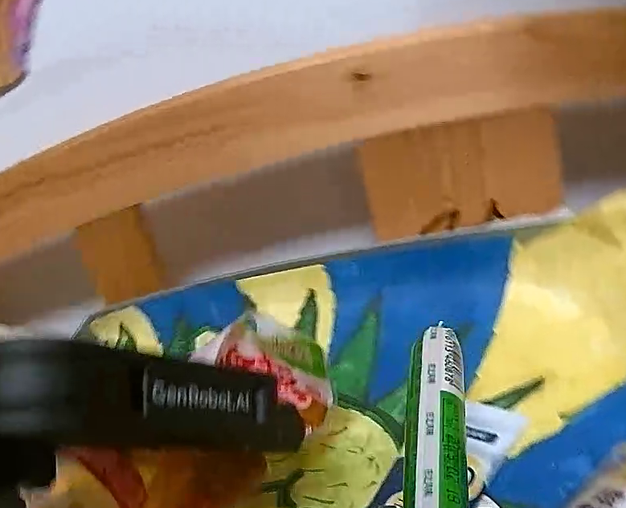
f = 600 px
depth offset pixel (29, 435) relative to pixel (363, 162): -243mm.
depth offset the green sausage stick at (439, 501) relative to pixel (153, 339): -236mm.
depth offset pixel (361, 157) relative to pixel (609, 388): 133mm.
